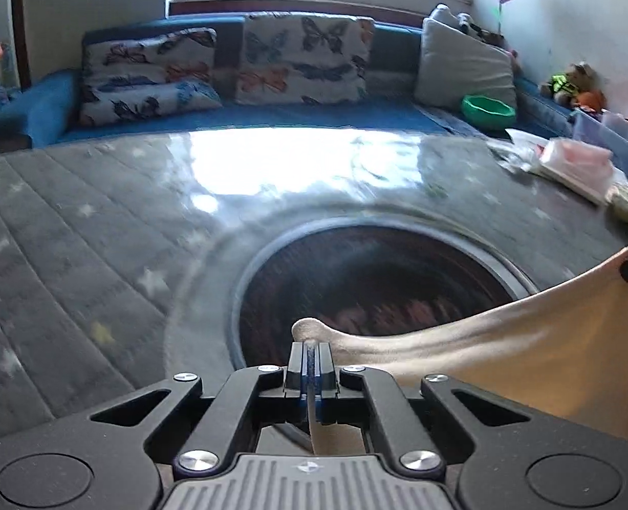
Would you say the grey quilted table seen at 52,258 lies more than 200 millimeters from where the camera is? Reply YES or NO.
YES
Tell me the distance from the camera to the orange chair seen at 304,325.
I can't see the orange chair here.
